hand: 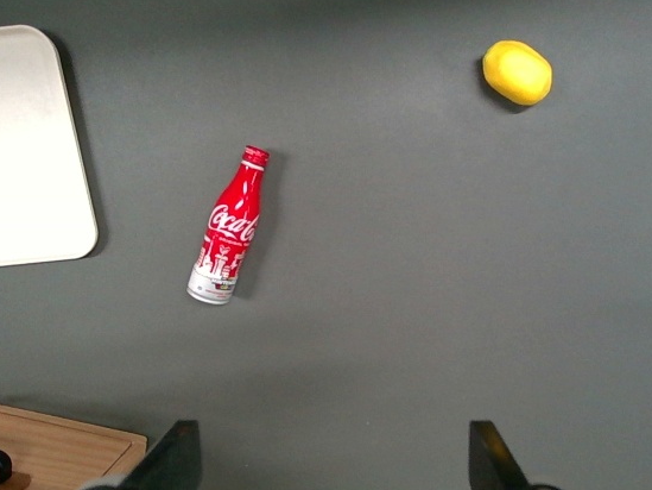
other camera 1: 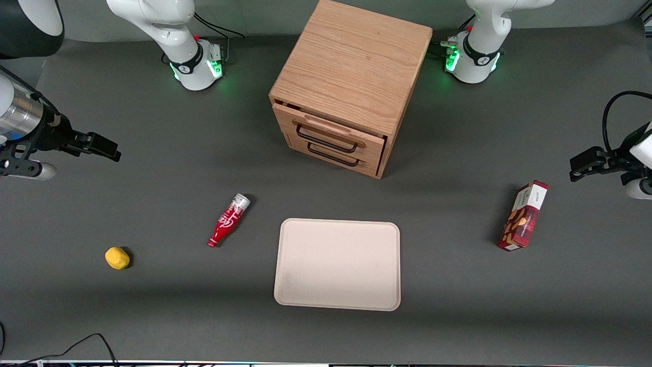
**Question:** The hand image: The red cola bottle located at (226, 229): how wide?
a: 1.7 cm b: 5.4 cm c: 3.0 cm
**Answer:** b: 5.4 cm

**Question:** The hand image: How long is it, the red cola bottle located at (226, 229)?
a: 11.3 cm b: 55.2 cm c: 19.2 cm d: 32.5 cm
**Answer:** c: 19.2 cm

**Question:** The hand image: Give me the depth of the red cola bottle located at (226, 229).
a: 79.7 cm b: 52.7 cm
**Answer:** b: 52.7 cm

